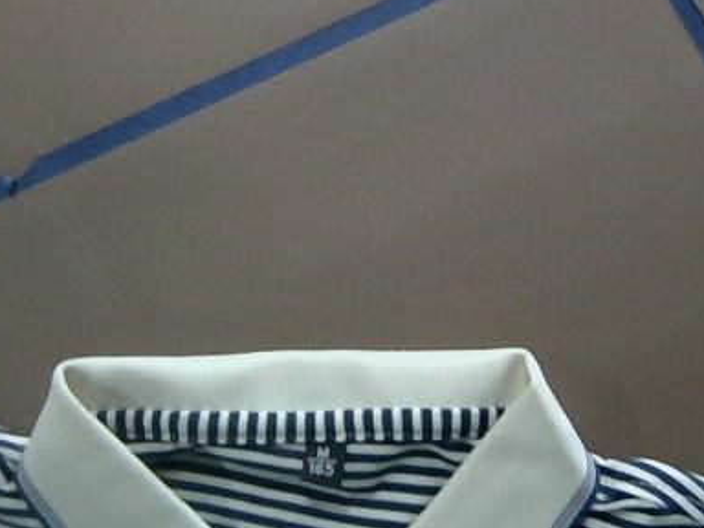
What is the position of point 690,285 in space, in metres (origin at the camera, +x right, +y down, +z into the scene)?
(0.125, 0.008, 0.305)

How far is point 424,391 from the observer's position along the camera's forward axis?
0.299 metres

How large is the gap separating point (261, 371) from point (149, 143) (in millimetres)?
100

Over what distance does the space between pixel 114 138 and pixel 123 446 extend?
116 millimetres

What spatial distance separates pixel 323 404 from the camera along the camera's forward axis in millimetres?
301

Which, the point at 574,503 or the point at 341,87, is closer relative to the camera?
the point at 574,503

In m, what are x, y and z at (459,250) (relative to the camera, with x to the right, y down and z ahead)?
(0.040, -0.005, 0.315)

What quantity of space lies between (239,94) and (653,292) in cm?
17.5

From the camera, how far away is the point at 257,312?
31.9cm

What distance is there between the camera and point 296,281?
31.9 cm

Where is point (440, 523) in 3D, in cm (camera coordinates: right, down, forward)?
(3.1, 8.8, 29.4)

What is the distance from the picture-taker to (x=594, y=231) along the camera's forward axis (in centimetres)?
31.2

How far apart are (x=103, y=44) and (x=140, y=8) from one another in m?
0.021

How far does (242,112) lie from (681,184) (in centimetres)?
17.1

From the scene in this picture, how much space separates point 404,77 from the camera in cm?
32.8

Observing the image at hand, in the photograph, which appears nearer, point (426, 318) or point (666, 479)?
point (666, 479)

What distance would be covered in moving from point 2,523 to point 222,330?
3.84 inches

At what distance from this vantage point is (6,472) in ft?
1.005

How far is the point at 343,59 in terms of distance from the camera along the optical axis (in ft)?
1.086

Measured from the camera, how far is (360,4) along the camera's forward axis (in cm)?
33.4
